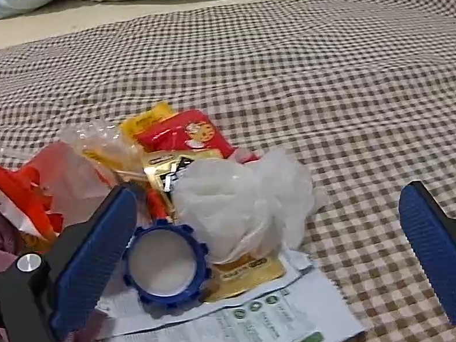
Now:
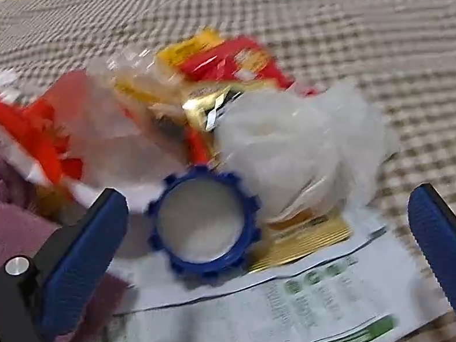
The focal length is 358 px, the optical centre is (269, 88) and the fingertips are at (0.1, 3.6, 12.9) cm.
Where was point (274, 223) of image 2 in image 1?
[221, 264]
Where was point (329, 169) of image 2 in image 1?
[264, 221]
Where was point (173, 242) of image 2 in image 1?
[142, 281]
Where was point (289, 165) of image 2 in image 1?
[231, 218]
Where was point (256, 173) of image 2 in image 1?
[204, 225]
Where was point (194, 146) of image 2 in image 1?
[154, 205]
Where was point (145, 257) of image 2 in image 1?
[119, 293]
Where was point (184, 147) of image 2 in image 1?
[146, 205]
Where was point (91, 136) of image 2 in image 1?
[70, 196]
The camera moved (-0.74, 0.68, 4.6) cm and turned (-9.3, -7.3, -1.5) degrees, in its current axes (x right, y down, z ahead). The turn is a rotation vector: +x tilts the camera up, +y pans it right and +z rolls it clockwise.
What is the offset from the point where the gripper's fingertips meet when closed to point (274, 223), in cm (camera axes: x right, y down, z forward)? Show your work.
Same point in image 1: (221, 264)
Lens distortion: too large to triangulate
Depth ~ 16.9 cm
Right of the camera ~ 0.3 cm
Down from the camera ~ 6.7 cm
Offset = (right, down, depth) - fingertips = (0.3, 6.7, 16.9) - (0.1, 3.6, 12.9) = (0.2, 3.1, 4.0) cm
Between the fingers? no
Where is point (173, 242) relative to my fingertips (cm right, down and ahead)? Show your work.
Same point in image 1: (142, 281)
Lens distortion: too large to triangulate
Depth ~ 14.7 cm
Right of the camera ~ -4.3 cm
Down from the camera ~ 7.0 cm
Offset = (right, down, depth) - fingertips = (-4.3, 7.0, 14.7) - (0.1, 3.6, 12.9) = (-4.4, 3.4, 1.8) cm
Between the fingers? no
